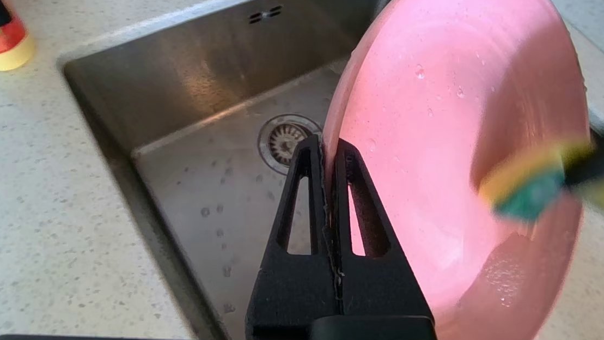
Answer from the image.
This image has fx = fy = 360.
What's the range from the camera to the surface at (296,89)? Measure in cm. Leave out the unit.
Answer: 63.6
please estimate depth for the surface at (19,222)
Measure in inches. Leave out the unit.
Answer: 10.7
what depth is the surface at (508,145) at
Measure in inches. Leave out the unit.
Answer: 8.1
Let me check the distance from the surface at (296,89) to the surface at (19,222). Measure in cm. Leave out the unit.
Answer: 46.2
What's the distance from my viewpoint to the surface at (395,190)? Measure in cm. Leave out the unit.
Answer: 16.7
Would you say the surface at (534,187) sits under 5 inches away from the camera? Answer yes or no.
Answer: no
